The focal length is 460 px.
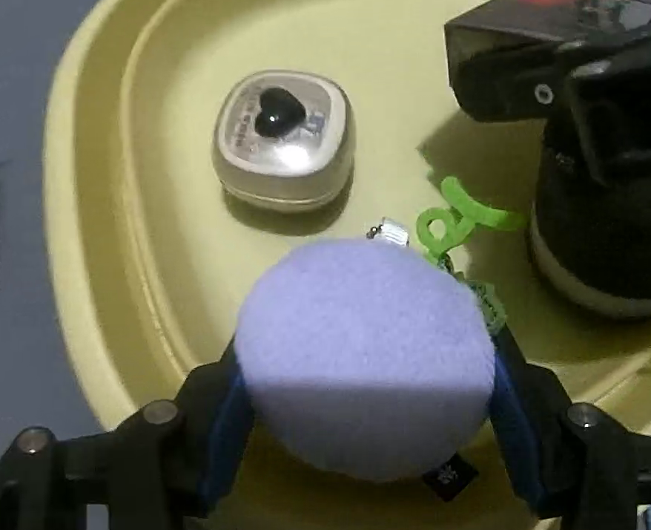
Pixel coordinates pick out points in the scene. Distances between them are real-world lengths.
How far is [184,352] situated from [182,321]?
1.0 cm

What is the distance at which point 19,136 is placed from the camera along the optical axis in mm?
166

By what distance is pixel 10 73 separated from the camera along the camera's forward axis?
176 mm

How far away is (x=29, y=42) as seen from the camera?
0.182 meters

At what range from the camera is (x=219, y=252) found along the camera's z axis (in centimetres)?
15.1

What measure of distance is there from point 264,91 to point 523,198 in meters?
0.101

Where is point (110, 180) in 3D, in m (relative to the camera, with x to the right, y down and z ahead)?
(-0.073, -0.026, 0.141)

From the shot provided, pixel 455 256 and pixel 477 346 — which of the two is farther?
pixel 455 256

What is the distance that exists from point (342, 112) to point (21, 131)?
14.7 cm

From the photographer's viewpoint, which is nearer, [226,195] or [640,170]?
[640,170]

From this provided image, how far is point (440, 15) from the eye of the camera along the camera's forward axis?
19.2cm

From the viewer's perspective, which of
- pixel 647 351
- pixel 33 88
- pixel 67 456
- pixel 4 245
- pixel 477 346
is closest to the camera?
pixel 67 456

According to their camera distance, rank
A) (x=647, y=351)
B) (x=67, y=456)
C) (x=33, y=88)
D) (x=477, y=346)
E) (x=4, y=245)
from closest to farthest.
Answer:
(x=67, y=456), (x=477, y=346), (x=647, y=351), (x=4, y=245), (x=33, y=88)

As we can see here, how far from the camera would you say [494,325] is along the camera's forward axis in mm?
108

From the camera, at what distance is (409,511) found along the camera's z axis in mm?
107

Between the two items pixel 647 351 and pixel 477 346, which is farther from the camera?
pixel 647 351

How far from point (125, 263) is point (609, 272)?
143mm

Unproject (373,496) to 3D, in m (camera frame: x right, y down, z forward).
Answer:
(0.011, 0.063, 0.111)

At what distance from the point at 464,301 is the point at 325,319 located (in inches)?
1.29

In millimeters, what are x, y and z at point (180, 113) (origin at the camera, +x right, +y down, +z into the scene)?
(-59, -58, 168)

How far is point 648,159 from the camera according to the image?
3.06 inches

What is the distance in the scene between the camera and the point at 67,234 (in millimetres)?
119

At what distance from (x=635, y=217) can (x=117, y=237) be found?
151 millimetres
